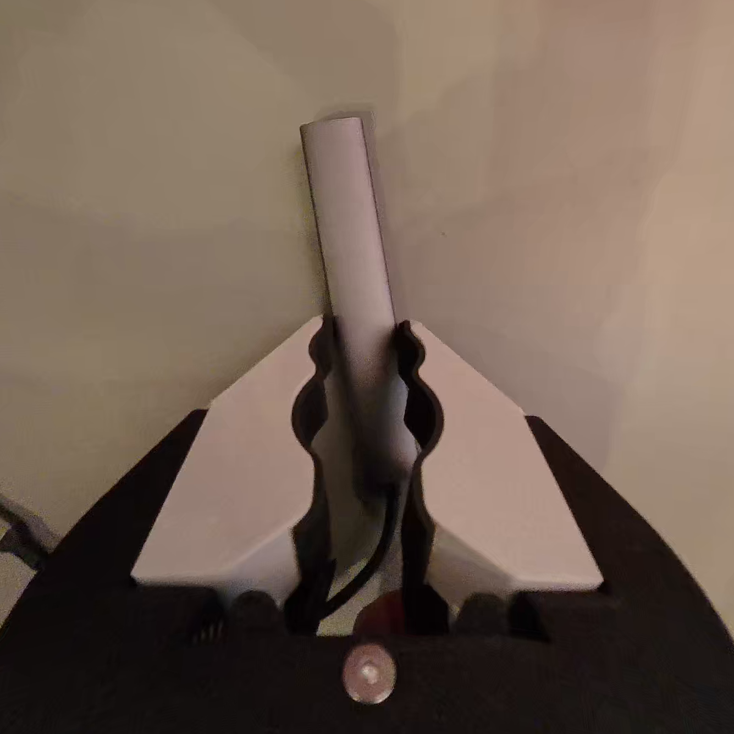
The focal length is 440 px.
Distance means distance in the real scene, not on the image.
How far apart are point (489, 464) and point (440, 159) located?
115 millimetres

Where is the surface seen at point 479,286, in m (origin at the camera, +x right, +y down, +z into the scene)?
(0.039, -0.028, 0.153)

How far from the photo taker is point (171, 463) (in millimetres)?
81

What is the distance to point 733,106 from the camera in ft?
0.48

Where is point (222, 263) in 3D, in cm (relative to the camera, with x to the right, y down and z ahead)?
(-5.1, -3.7, 15.9)

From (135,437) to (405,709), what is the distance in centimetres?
14.5

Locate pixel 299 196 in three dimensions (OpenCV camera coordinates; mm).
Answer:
(-24, -60, 157)

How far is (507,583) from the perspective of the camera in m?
0.06

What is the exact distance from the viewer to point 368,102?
0.15m

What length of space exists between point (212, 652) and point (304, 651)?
11 mm

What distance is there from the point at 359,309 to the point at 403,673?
109 millimetres

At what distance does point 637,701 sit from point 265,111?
0.589 ft

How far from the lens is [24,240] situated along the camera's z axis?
16.3 cm

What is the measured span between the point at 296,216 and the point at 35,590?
129mm

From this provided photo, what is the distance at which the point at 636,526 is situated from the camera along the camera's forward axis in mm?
71

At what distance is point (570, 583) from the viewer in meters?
0.06

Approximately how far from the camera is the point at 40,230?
6.39 inches

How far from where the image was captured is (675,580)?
2.49 inches
